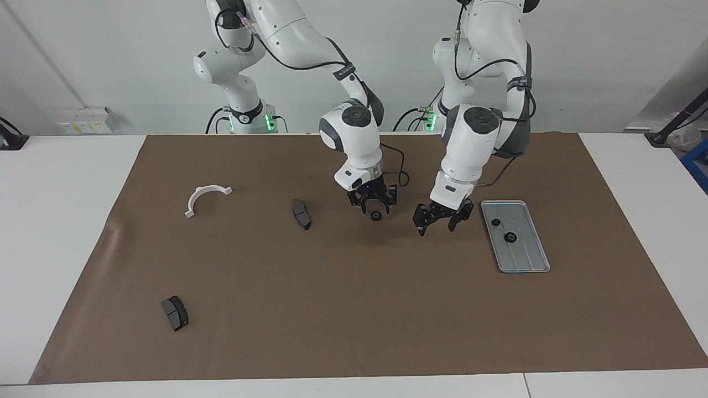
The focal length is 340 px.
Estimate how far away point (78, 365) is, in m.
0.78
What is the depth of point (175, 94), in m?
1.82
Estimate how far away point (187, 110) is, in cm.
190.9
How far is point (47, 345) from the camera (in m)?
0.80
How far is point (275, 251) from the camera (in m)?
0.96
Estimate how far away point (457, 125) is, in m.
0.67
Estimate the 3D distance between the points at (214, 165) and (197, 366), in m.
0.63
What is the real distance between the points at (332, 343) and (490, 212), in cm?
60.7
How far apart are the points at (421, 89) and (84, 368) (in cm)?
176.4
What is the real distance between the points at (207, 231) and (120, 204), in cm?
30.4
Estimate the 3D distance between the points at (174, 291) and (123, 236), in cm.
25.1
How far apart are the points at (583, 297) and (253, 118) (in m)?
1.21
